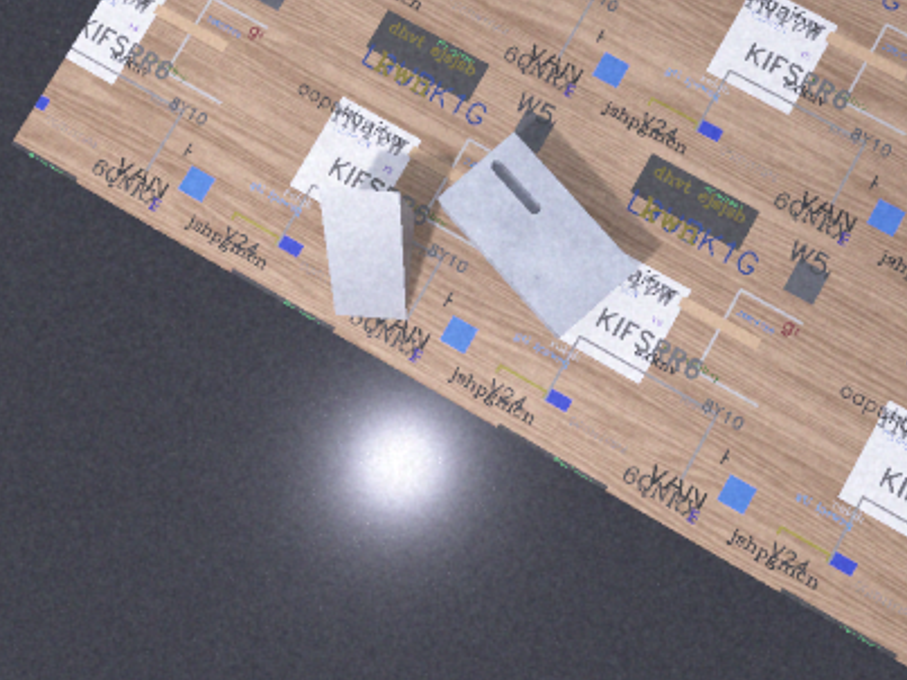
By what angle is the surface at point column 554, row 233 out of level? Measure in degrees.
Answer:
0°
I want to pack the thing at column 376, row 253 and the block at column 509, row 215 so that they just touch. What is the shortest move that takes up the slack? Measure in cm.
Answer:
3.5 cm
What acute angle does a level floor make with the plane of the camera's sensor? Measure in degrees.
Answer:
5°
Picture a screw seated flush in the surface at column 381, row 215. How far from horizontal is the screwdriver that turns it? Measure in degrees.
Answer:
49°
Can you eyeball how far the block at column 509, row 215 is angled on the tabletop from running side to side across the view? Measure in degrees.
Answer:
49°
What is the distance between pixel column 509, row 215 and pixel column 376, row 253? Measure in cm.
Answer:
15.5 cm
